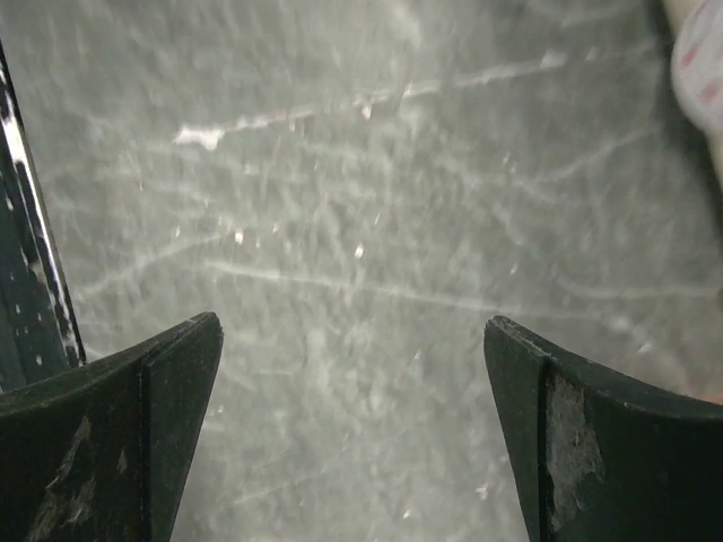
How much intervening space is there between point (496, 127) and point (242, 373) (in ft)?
0.94

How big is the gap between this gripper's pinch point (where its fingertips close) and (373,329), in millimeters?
215

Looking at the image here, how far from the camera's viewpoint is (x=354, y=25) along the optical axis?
1.157ft

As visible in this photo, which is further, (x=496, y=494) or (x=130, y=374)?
(x=496, y=494)

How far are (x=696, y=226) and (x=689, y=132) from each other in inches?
3.27

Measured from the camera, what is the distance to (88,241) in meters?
0.34

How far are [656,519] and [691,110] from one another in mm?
341

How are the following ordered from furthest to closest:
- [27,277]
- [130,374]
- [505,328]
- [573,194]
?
1. [573,194]
2. [27,277]
3. [505,328]
4. [130,374]

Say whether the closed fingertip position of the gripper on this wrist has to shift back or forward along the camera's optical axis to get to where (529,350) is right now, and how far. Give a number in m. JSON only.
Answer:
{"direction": "back", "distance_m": 0.038}

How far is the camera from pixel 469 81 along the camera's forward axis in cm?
36.4

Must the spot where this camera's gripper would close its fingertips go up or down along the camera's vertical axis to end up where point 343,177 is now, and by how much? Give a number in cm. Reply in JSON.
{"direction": "up", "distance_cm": 8.9}

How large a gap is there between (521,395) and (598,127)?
34.1cm

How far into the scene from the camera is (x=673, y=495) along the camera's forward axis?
0.209ft

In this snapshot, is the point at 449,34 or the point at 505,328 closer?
the point at 505,328

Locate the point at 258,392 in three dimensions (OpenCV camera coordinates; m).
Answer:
(-0.089, 0.099, 0.353)

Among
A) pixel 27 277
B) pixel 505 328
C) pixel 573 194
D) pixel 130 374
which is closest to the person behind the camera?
pixel 130 374

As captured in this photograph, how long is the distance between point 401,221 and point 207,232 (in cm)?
15.3

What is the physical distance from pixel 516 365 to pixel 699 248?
37.5cm

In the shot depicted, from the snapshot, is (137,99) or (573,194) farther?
(573,194)

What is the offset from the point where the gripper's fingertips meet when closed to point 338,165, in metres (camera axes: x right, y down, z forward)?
(-0.022, -0.098, 0.205)

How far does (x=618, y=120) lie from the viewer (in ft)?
1.25

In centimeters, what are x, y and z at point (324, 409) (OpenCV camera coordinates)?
(-3.7, 11.5, 35.9)

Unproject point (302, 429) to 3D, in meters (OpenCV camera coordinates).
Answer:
(-0.055, 0.131, 0.358)

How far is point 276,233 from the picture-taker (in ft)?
1.15

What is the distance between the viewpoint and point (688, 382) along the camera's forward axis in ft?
1.30

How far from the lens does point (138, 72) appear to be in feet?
1.10

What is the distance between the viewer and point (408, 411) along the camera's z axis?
1.205 ft
